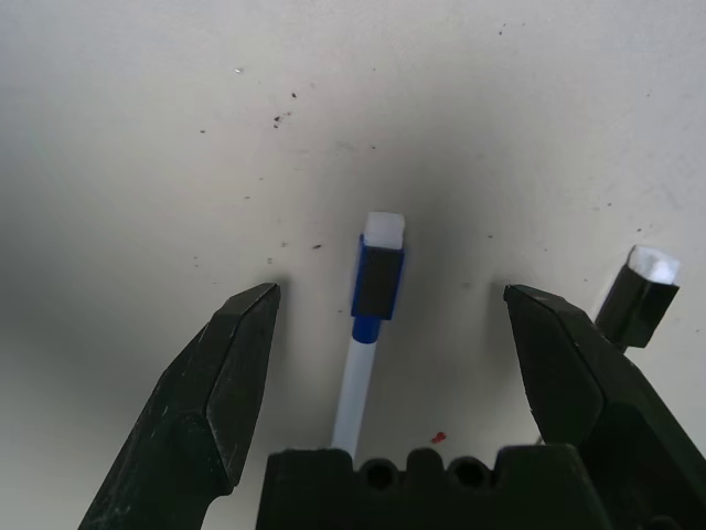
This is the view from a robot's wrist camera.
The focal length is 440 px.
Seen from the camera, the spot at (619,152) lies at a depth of 0.12 meters.
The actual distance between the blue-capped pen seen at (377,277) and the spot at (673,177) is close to 0.09 meters.
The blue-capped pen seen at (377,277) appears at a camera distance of 0.13 meters.
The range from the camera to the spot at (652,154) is 0.12 meters.
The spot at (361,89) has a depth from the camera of 0.11 meters.
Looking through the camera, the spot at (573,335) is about 0.09 meters away.
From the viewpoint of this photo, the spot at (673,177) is 0.12 meters away.
